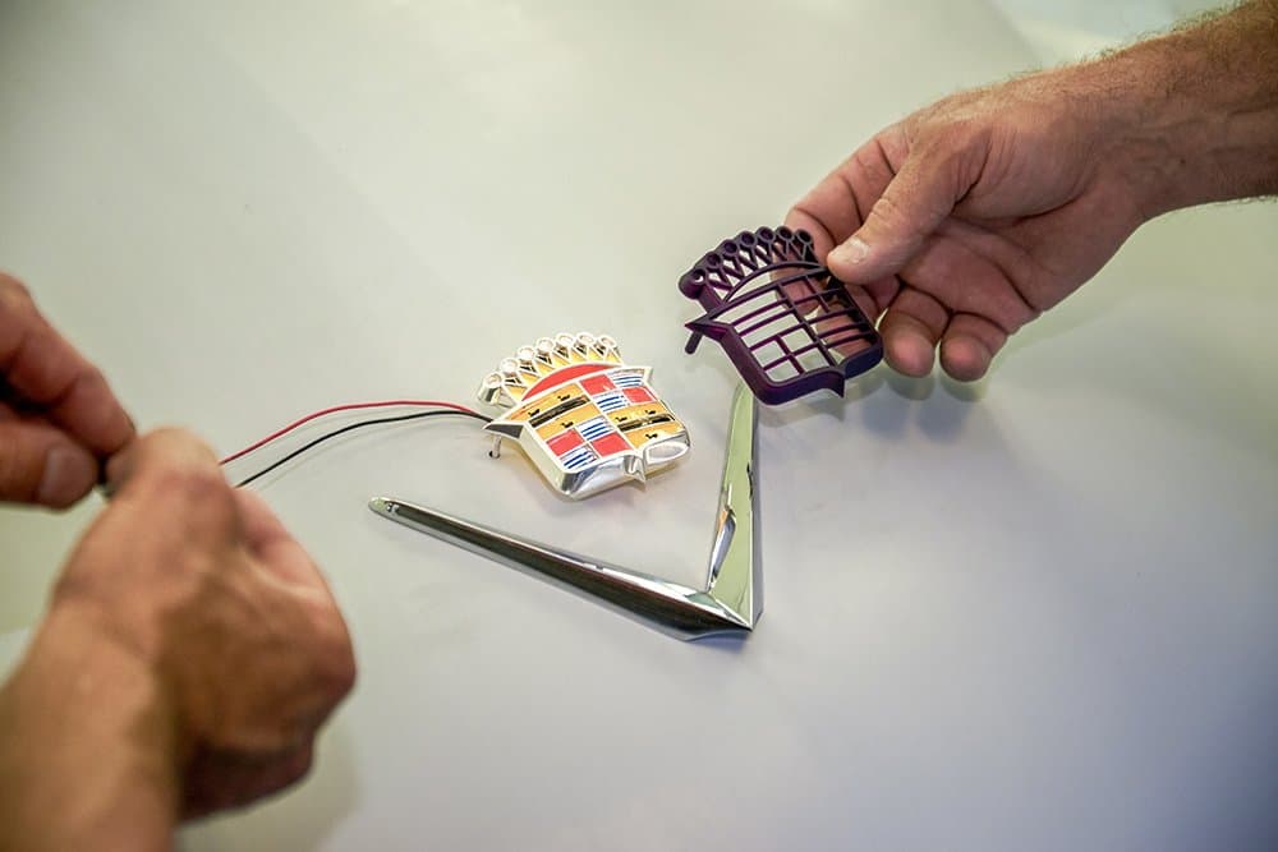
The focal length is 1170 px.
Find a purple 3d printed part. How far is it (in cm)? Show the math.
Pixel: (778, 314)
Edge pixels: (702, 258), (858, 373)
Span in the image = √((858 - 702)² + (373 - 258)²) = 194 px
True span ≈ 8.7 cm
Depth = focal length × true span / span in the image = 1170 × 8.7 / 194 = 52.5 cm
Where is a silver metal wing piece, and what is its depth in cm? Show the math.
Pixel: (637, 585)
Edge pixels: (376, 512), (759, 551)
Span in the image = √((759 - 376)² + (551 - 512)²) = 385 px
True span ≈ 15.2 cm
Depth = focal length × true span / span in the image = 1170 × 15.2 / 385 = 46.2 cm
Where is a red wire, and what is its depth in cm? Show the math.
Pixel: (345, 408)
Edge pixels: (220, 461), (473, 410)
Span in the image = √((473 - 220)² + (461 - 410)²) = 258 px
True span ≈ 10.8 cm
Depth = focal length × true span / span in the image = 1170 × 10.8 / 258 = 49.0 cm
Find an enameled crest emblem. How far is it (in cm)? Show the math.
Pixel: (582, 414)
Edge pixels: (490, 373), (679, 457)
Span in the image = √((679 - 490)² + (457 - 373)²) = 207 px
True span ≈ 8.6 cm
Depth = focal length × true span / span in the image = 1170 × 8.6 / 207 = 48.6 cm
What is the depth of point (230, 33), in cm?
65.4
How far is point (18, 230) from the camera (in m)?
0.544
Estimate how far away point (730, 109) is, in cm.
67.5
